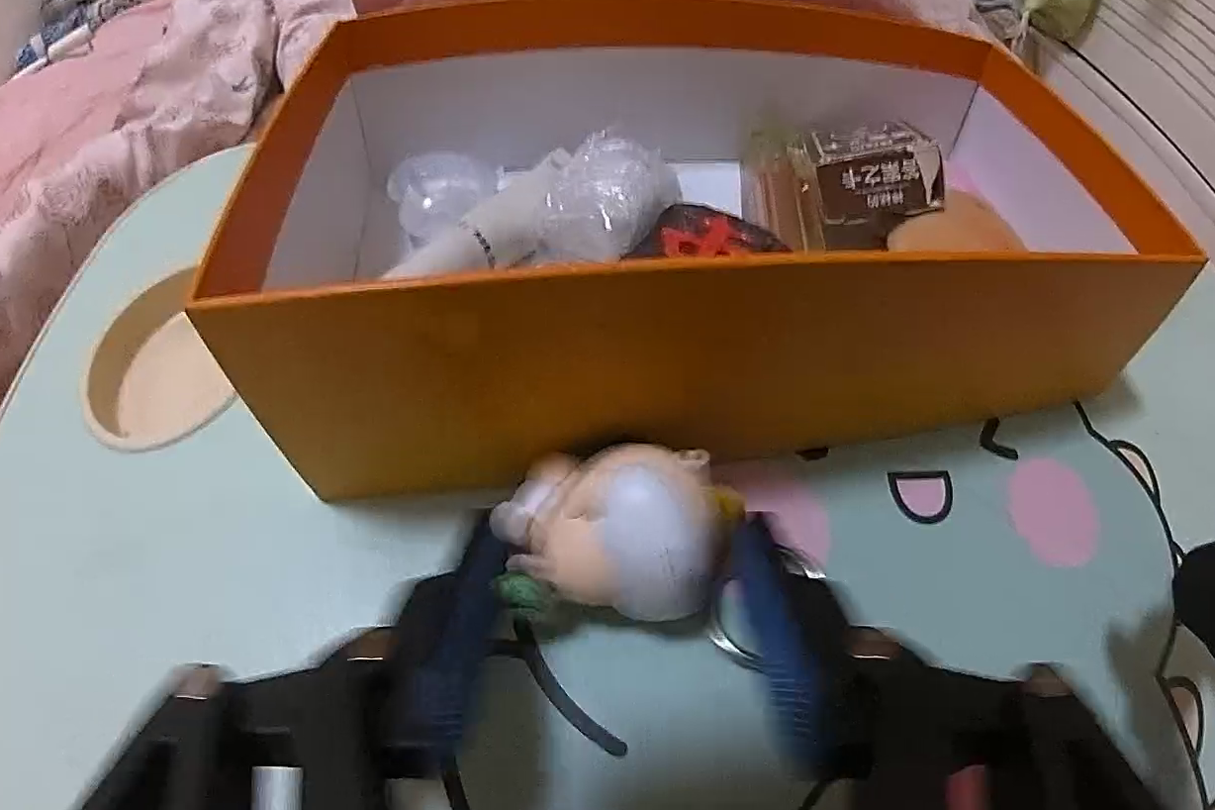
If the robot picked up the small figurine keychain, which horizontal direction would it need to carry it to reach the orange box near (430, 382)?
left
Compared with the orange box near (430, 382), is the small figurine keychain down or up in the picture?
down
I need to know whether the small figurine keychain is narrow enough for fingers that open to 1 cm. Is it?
no
